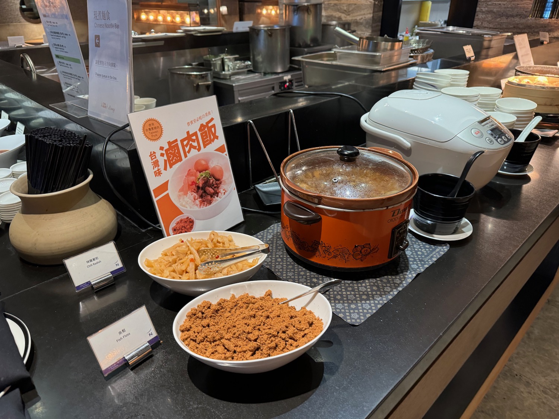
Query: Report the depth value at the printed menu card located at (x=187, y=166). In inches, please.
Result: Approximately 40.3 inches
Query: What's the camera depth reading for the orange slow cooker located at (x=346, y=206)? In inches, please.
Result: Approximately 34.2 inches
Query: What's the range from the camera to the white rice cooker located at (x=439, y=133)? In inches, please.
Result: Approximately 43.6 inches
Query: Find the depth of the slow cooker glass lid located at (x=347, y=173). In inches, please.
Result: Approximately 37.7 inches
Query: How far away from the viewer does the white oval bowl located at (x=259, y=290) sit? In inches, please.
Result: Approximately 33.3 inches
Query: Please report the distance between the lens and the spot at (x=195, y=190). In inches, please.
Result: Approximately 41.0 inches
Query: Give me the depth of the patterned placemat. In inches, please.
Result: Approximately 37.1 inches
